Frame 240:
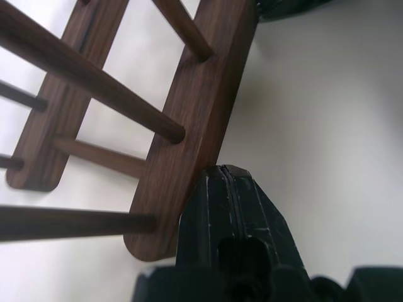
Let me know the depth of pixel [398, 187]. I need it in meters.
roughly 0.077m

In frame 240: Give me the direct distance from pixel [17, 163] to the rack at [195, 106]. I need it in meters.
roughly 0.118m

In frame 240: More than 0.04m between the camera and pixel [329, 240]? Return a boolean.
true

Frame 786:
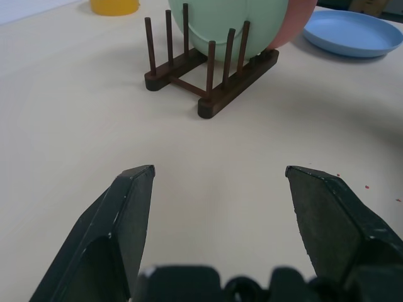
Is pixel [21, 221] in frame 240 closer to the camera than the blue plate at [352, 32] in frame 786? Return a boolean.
true

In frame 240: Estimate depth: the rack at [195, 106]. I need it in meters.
roughly 0.098m

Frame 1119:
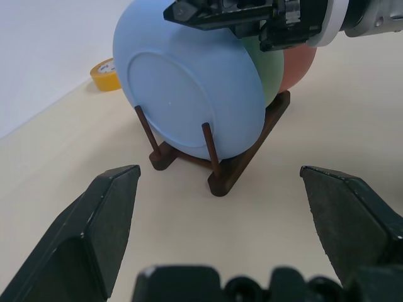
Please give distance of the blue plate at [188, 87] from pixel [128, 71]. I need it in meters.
roughly 0.077m

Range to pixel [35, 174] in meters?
roughly 0.376m

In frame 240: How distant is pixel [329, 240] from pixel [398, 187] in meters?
roughly 0.027m

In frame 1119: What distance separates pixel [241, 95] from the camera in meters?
roughly 0.200m

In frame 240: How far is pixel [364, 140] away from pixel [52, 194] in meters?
roughly 0.167m

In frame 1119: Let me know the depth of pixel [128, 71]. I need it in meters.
roughly 0.248m

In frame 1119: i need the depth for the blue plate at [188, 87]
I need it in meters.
roughly 0.212m

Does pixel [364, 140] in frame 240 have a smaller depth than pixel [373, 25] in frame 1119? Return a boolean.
true

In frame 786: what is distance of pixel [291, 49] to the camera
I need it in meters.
roughly 0.445m

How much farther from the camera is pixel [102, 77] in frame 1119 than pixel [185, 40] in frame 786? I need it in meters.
0.167m

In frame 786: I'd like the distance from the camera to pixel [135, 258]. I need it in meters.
roughly 0.073m

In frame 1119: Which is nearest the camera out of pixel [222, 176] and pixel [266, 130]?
pixel [222, 176]

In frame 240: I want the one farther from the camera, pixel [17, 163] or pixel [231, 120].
pixel [17, 163]

